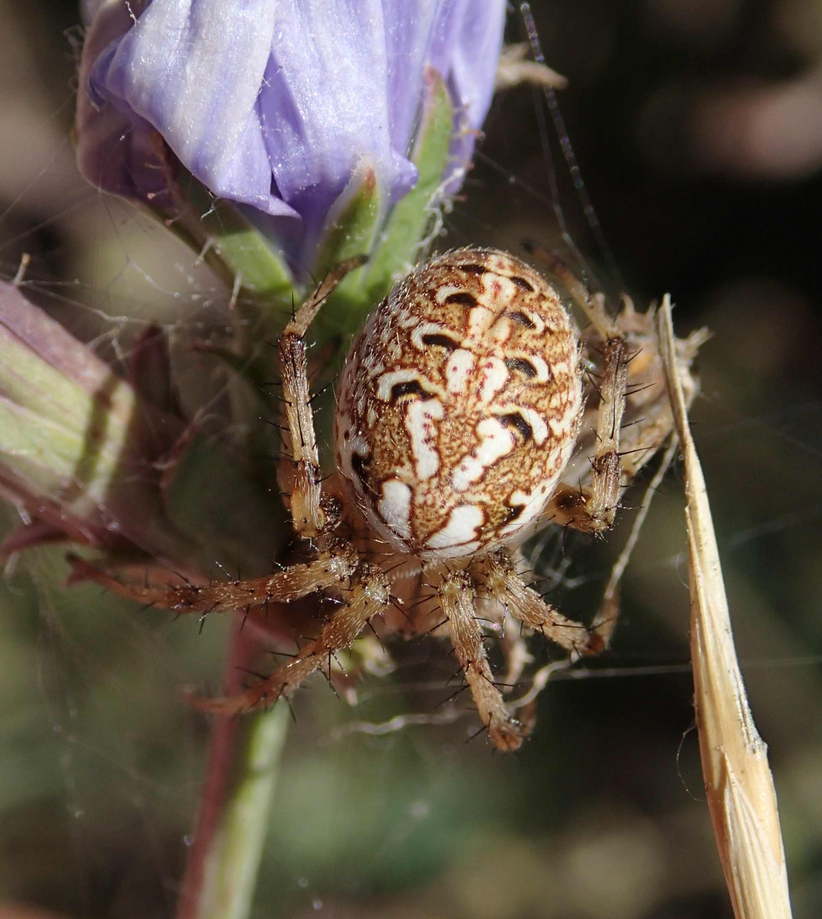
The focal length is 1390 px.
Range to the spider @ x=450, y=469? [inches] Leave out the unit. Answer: 1.1
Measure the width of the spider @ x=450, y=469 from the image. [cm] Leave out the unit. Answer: 1.2
